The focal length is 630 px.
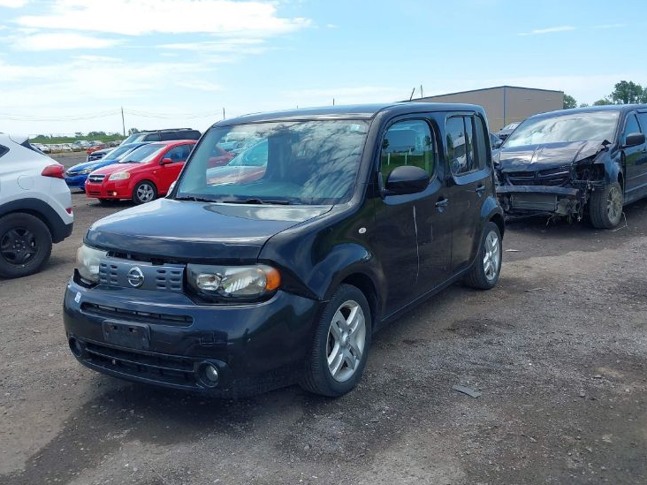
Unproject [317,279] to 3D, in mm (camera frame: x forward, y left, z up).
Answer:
(3609, 33, -211)

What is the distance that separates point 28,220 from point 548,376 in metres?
6.14

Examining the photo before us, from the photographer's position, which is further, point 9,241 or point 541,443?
point 9,241

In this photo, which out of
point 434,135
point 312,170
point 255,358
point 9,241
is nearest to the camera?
point 255,358

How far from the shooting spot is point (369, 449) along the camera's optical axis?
3.41 metres

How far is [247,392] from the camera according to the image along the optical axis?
11.3 ft

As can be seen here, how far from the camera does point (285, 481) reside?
10.2ft

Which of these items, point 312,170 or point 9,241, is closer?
point 312,170

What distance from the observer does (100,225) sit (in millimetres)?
3986

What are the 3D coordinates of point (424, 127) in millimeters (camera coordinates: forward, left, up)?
(5086, -814, 925)

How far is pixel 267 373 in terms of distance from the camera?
3461 mm

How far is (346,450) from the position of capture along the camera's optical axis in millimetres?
3404

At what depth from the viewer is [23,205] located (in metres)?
7.43

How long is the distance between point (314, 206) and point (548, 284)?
376 cm

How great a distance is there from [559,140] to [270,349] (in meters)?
8.03

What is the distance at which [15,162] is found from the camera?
754cm

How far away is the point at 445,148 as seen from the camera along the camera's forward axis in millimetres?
5327

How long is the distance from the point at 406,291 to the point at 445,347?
0.61 meters

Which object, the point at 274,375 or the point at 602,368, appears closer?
the point at 274,375

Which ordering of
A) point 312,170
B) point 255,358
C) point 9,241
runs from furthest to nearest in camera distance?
point 9,241 → point 312,170 → point 255,358

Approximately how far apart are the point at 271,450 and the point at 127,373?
96 centimetres

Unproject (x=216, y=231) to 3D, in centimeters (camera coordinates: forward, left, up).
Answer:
(362, 61, 7)

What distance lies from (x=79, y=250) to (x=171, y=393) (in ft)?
3.63
